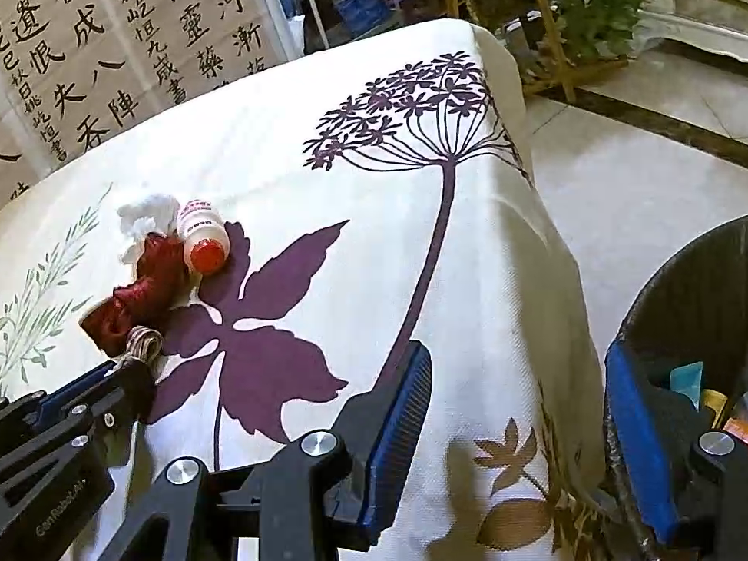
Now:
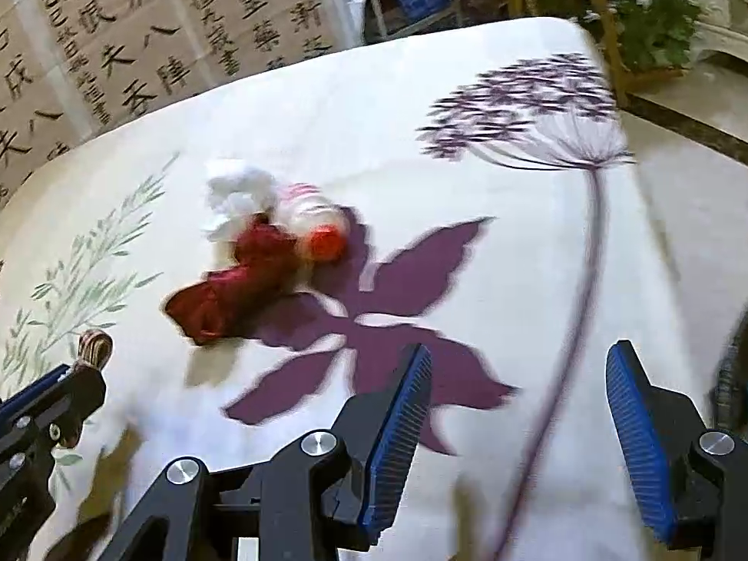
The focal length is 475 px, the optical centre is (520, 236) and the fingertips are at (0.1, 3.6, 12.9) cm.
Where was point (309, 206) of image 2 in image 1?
[194, 222]
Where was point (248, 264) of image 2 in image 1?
[145, 280]
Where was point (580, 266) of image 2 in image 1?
[422, 260]
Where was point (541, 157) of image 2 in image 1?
[403, 157]
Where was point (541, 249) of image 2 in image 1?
[388, 247]
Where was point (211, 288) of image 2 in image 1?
[116, 303]
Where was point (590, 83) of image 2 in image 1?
[467, 79]
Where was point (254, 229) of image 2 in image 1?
[149, 247]
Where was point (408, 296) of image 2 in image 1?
[273, 300]
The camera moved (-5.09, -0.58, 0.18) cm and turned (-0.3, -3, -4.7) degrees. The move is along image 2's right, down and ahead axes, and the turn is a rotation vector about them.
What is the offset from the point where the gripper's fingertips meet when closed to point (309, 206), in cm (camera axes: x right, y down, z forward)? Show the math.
In image 1: (194, 222)
Lens distortion: too large to triangulate
Depth by eye ≈ 19.3 cm
Right of the camera ≈ -9.2 cm
Down from the camera ≈ -1.3 cm
Offset = (right, down, depth) − fingertips = (-9.2, -1.3, 19.3) − (0.1, 3.6, 12.9) = (-9.3, -4.9, 6.4) cm
Would the fingertips close on that exact spot? no
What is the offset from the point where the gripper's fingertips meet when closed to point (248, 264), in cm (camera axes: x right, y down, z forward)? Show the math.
In image 1: (145, 280)
Lens distortion: too large to triangulate
Depth by eye ≈ 17.2 cm
Right of the camera ≈ -11.2 cm
Down from the camera ≈ 1.2 cm
Offset = (right, down, depth) − fingertips = (-11.2, 1.2, 17.2) − (0.1, 3.6, 12.9) = (-11.3, -2.4, 4.3) cm
Would the fingertips close on that exact spot? no
